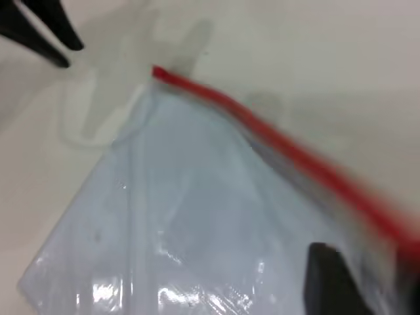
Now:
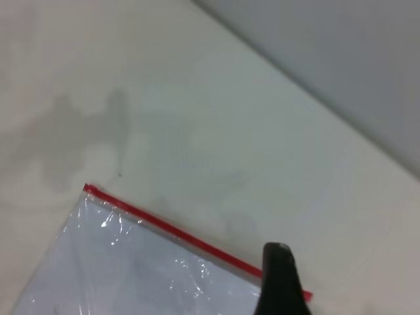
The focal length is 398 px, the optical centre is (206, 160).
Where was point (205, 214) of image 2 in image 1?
[337, 106]
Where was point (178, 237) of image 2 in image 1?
[284, 143]
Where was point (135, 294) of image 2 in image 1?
[206, 226]
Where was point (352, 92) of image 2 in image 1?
out of view
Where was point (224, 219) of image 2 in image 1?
[374, 114]
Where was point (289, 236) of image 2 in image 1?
out of view
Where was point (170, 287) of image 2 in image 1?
[262, 223]
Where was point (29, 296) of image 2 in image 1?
[79, 210]
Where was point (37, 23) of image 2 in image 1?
out of view
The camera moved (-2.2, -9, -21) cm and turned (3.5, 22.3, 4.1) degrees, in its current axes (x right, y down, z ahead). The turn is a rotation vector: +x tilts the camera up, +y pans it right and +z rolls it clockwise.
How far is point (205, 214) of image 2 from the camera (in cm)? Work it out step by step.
Same point in image 1: (337, 106)
Lens distortion: small
Corrected for the turn = (337, 106) rotated by (-3.5, -22.3, -4.1) degrees = (174, 129)
Disparity in y = 129 - 214 = -85 px
Pixels from centre = 129 - 160 = -31 px
Depth = (focal length * move down - pixels from centre * move ahead) / disparity = (398 * (-9) - (-31) * (-21)) / (-85) = (-3582 - 651) / (-85) = -4233 / (-85) = 49.8 cm
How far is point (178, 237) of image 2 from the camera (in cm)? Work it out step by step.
Same point in image 1: (284, 143)
Lens distortion: small
Corrected for the turn = (284, 143) rotated by (-3.5, -22.3, -4.1) degrees = (127, 168)
Disparity in y = 168 - 237 = -69 px
Pixels from centre = 168 - 160 = 8 px
Depth = (focal length * move down - pixels from centre * move ahead) / disparity = (398 * (-9) - 8 * (-21)) / (-69) = (-3582 - (-168)) / (-69) = -3414 / (-69) = 49.5 cm
